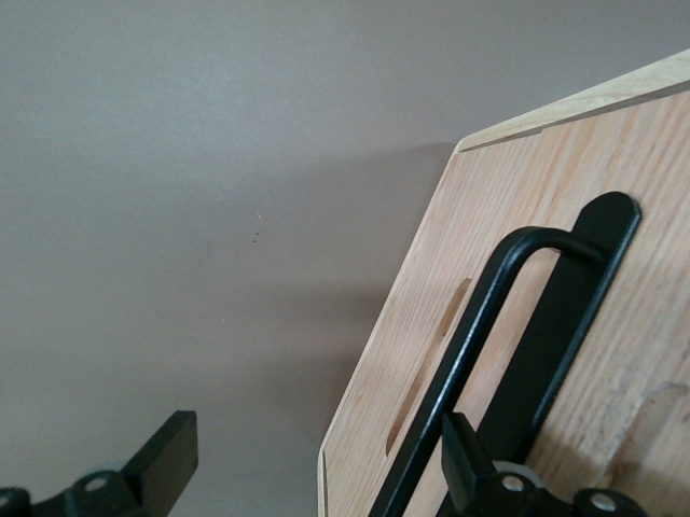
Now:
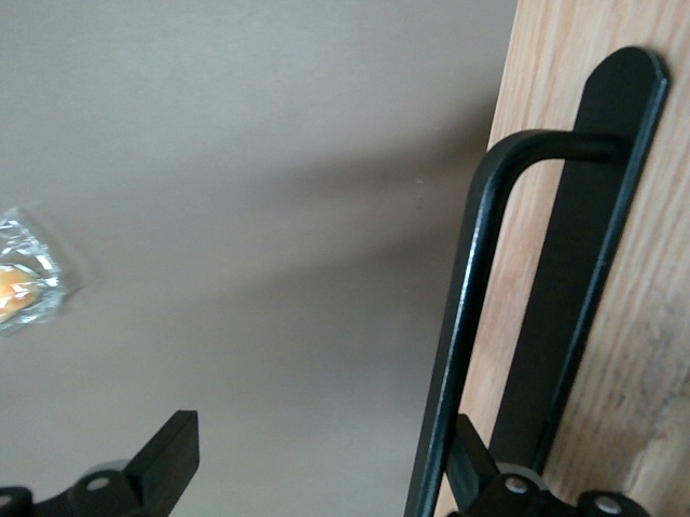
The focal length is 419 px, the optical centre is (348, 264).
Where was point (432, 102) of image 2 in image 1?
[281, 149]
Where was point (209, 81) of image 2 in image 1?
[79, 66]
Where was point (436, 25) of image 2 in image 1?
[296, 86]
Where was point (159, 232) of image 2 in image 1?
out of view
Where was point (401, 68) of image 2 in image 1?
[259, 112]
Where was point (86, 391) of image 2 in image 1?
out of view
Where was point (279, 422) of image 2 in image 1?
[45, 438]
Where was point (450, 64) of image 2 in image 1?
[302, 121]
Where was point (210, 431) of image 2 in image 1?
out of view
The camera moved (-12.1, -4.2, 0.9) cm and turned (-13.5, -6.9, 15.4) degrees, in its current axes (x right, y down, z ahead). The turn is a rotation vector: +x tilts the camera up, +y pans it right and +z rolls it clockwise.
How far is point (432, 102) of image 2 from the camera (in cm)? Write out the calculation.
In image 1: (281, 149)
Lens distortion: small
Without the rotation = (281, 149) rotated by (13.5, 6.9, -15.4) degrees = (284, 55)
Shift in x = 284 - 432 = -148 px
Pixels from centre = 284 - 348 = -64 px
Depth = (focal length * move right - pixels from centre * move ahead) / shift = (419 * (-12.1) - (-64) * 0.9) / (-148) = (-5069.9 - (-57.6)) / (-148) = -5012.3 / (-148) = 33.9 cm
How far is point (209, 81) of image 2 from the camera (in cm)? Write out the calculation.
In image 1: (79, 66)
Lens distortion: small
Without the rotation = (79, 66) rotated by (13.5, 6.9, -15.4) degrees = (60, 33)
Shift in x = 60 - 209 = -149 px
Pixels from centre = 60 - 348 = -288 px
Depth = (focal length * move right - pixels from centre * move ahead) / shift = (419 * (-12.1) - (-288) * 0.9) / (-149) = (-5069.9 - (-259.2)) / (-149) = -4810.7 / (-149) = 32.3 cm
